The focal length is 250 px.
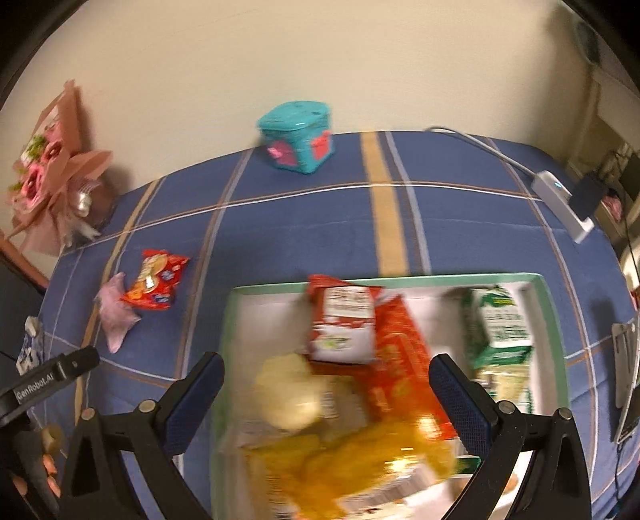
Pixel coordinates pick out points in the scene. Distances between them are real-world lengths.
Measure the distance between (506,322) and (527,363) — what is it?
0.048 m

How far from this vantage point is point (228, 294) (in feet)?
0.776

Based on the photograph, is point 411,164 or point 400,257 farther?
point 411,164

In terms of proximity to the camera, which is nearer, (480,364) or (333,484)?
(333,484)

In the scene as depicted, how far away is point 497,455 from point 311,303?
0.524ft

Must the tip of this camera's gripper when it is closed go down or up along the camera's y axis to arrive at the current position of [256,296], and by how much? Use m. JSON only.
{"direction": "up", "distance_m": 0.023}

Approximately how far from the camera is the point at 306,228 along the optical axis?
0.262m

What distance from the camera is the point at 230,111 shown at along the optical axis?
31.7cm

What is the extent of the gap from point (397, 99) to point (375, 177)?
17.0 centimetres

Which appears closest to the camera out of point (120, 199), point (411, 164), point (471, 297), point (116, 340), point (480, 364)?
point (480, 364)

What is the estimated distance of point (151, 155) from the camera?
36.1 centimetres

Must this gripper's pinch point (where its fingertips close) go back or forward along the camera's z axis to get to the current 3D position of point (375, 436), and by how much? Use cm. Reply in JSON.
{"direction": "back", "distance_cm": 2.0}

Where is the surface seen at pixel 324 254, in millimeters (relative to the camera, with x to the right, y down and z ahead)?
(0, -26, 242)

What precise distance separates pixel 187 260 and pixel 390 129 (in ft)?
1.222

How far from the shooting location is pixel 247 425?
14.7 cm

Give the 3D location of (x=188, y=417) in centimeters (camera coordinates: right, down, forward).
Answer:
(-4.7, 4.7, 6.6)

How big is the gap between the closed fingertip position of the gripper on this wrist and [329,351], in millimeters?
14

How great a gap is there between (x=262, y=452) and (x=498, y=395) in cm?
17.3

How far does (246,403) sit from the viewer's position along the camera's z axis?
0.514 ft

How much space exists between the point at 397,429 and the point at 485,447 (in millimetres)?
64

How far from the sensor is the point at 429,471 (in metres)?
0.088

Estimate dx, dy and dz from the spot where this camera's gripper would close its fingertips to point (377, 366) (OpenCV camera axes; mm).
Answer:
(31, 16, 13)

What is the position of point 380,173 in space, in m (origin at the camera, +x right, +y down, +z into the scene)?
(0.072, -0.139, 0.290)

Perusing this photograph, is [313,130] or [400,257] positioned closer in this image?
[400,257]

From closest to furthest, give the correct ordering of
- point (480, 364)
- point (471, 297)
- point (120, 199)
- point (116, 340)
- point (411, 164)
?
point (480, 364) < point (471, 297) < point (116, 340) < point (411, 164) < point (120, 199)

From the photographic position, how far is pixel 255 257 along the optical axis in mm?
253

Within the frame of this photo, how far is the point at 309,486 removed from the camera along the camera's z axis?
99 mm
